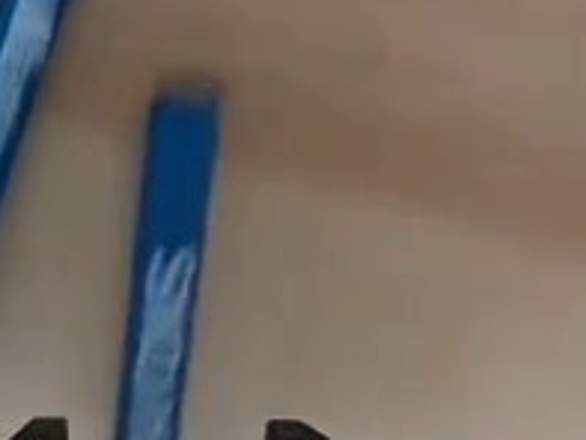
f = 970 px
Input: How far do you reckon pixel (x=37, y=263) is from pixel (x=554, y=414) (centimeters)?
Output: 6.3 centimeters
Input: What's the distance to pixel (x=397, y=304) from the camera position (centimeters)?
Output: 11.5 centimeters
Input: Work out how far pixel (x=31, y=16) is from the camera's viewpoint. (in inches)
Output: 4.0 inches
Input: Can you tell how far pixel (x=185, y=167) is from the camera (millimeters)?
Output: 107 millimeters
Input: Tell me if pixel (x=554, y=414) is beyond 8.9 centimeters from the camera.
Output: yep
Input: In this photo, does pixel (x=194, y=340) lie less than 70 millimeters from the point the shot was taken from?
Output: nope
